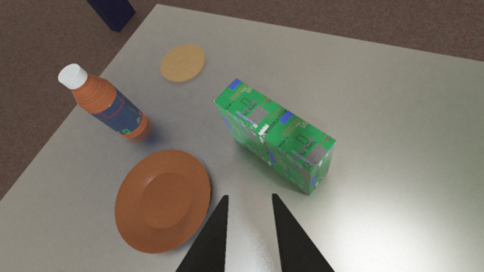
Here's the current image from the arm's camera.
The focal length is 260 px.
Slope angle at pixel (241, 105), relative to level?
roughly 0°
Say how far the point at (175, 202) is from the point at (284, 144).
roughly 19.0 cm
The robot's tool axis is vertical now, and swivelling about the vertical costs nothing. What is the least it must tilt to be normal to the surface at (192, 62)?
roughly 0°
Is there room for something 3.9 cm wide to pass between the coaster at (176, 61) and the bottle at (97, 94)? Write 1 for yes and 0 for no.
1
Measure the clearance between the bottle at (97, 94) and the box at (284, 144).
roughly 15.9 cm
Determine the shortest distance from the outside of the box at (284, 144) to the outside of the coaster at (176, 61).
roughly 14.4 cm
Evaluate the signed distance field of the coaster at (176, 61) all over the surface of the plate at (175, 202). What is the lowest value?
roughly 14.0 cm
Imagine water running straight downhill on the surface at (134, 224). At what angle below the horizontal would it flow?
roughly 24°
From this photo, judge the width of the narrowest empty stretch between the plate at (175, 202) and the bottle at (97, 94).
roughly 5.8 cm
